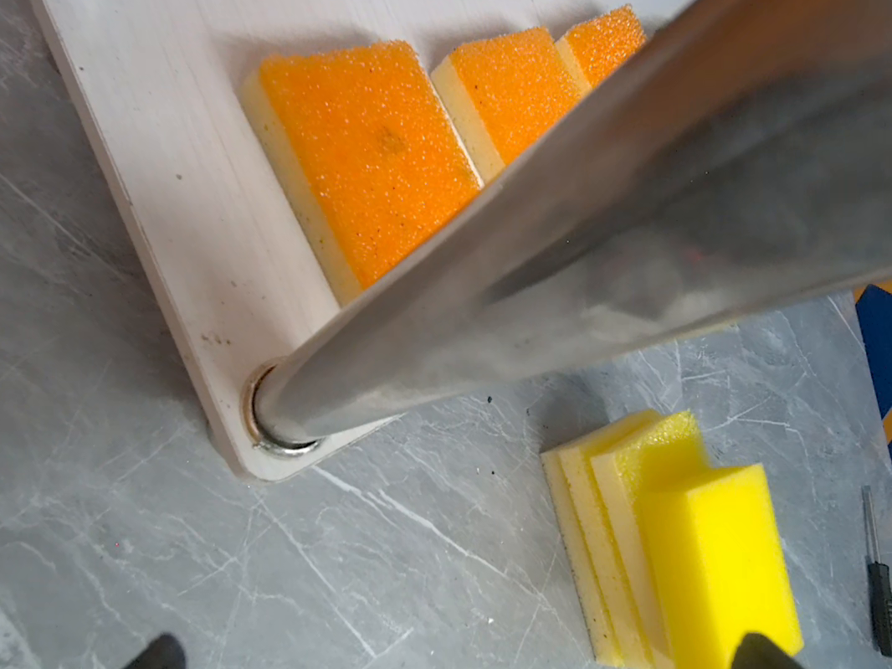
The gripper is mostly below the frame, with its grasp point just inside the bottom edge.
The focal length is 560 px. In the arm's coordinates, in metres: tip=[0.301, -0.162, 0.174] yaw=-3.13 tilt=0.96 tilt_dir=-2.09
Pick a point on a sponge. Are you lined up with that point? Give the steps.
Sponge: at (708, 522)
Going straight down, the gripper lands at: (220, 600)
Error right in the image ≈ 0.187 m
Error up in the image ≈ 0.027 m
Image right, in the arm's axes = (cos(yaw), sin(yaw)) = (cos(-3.13), sin(-3.13)) = (-1.000, -0.012)
Image up, in the arm's axes = (-sin(yaw), cos(yaw)) = (0.012, -1.000)
Move = error right × image right + error up × image up = 0.187 × (-1.000, -0.012) + 0.027 × (0.012, -1.000) = (-0.187, -0.029) m
Goal = tip + move = (0.301, -0.162) + (-0.187, -0.029) = (0.114, -0.191) m
Distance to move = √((-0.187)² + (-0.029)²) = 0.189 m
Lined up (within 0.02 m)? 0.189 ≥ 0.02, so no
